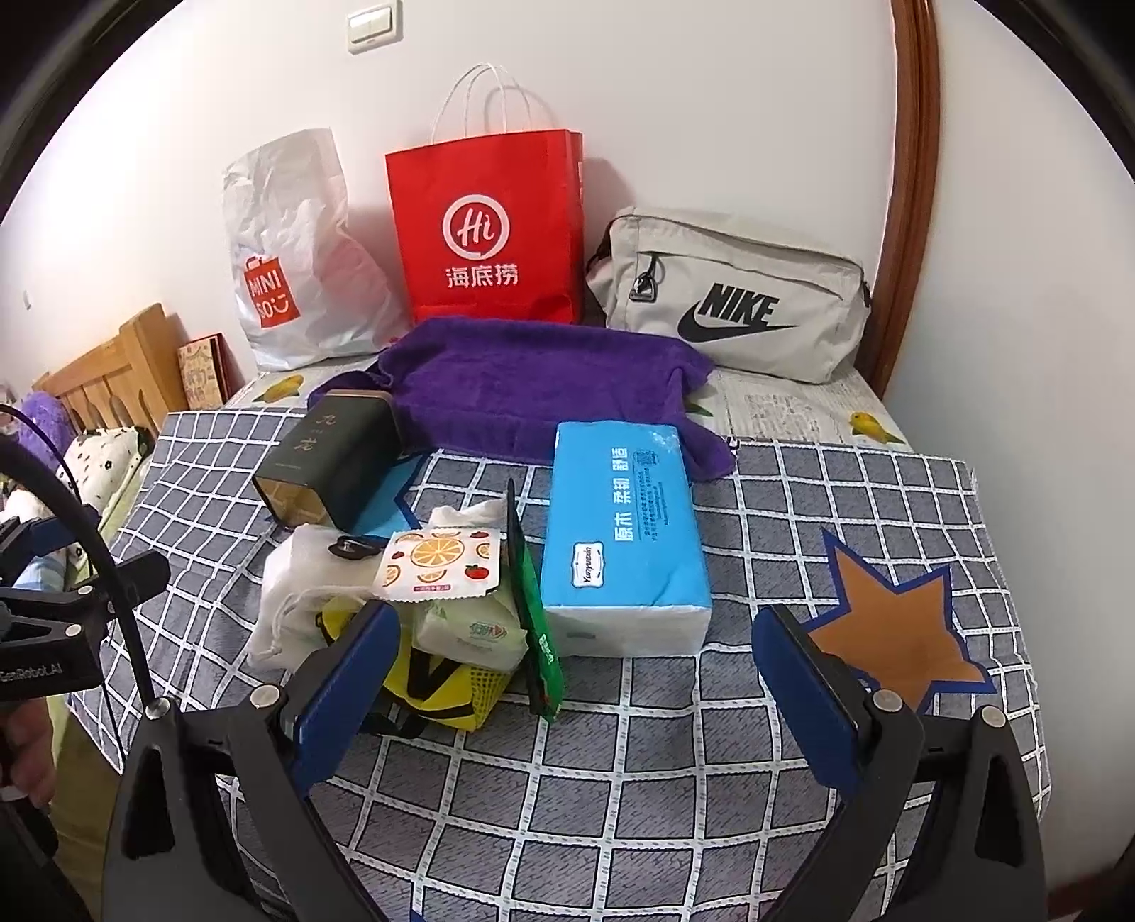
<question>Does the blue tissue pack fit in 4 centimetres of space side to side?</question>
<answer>Nope.</answer>
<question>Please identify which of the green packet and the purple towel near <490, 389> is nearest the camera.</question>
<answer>The green packet.</answer>
